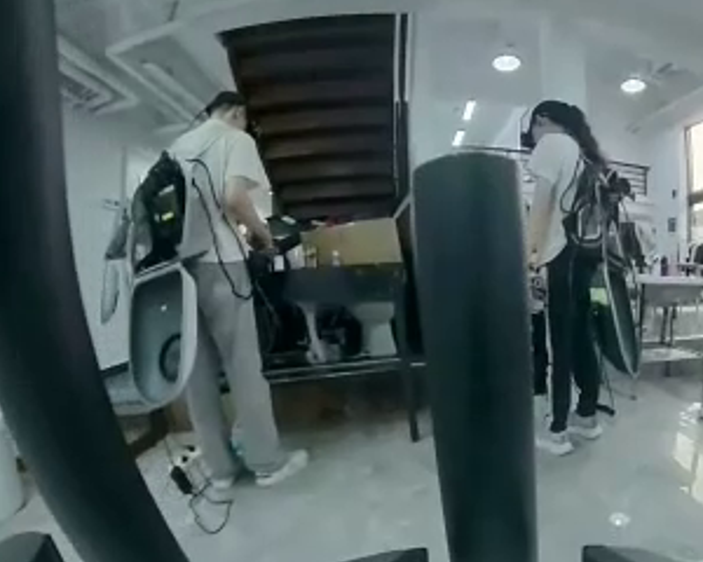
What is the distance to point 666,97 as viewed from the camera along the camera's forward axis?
3.214 meters

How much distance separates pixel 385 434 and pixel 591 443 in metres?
1.196

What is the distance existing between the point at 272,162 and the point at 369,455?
3.681 meters

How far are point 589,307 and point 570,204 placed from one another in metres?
0.495

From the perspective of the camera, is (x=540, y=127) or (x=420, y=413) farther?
(x=420, y=413)

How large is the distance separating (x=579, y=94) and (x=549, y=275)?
213.5 cm

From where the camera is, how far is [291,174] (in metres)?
4.523

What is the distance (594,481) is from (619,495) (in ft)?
0.467

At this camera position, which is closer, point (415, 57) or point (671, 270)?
point (671, 270)

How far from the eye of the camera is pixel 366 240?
2573mm

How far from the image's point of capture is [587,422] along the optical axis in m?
1.420

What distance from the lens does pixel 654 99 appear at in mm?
3282

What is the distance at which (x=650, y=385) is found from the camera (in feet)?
6.367

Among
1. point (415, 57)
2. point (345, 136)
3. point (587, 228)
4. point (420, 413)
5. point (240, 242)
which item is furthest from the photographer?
point (345, 136)

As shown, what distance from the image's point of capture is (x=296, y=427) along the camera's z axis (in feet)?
7.612

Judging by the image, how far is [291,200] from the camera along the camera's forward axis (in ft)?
15.728

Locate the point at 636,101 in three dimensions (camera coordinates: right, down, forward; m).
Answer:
(3.132, -2.478, 3.360)

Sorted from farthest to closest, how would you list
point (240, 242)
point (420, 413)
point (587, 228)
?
1. point (420, 413)
2. point (240, 242)
3. point (587, 228)

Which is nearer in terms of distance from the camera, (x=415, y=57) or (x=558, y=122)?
(x=558, y=122)

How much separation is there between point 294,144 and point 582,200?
3.512 metres

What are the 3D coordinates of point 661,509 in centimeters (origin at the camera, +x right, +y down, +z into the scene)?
(105.5, 80.2, 74.3)

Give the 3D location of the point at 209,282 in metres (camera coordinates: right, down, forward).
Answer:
(-0.600, -0.009, 1.621)

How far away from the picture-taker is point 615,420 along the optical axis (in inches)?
60.06
